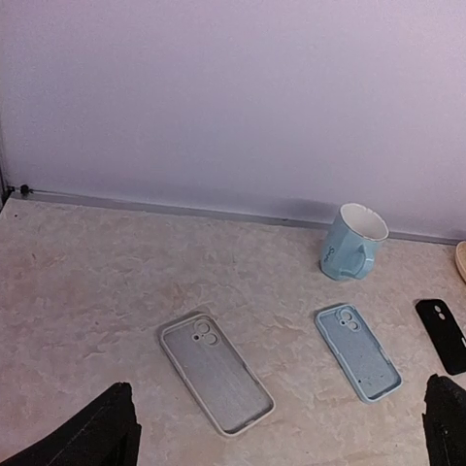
Question: Viewing the camera frame through a mirror by mistake, on which side of the gripper would the mug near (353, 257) seem to be, right or left? Format: JSON
Answer: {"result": "left"}

Question: Which of the gripper's sides, left or right, faces away from the mug from the wrist camera's view? Format: JSON
Answer: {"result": "left"}

